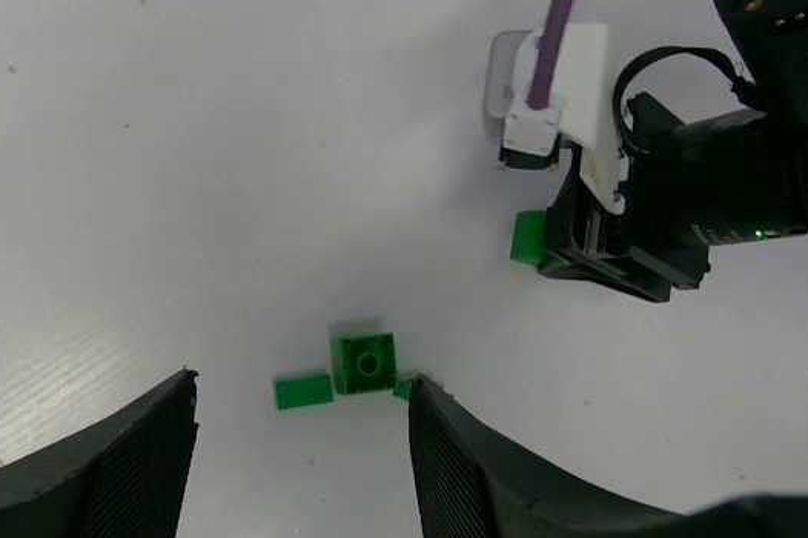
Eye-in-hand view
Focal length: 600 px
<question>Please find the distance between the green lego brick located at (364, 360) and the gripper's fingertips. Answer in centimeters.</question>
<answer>Roughly 19 cm.</answer>
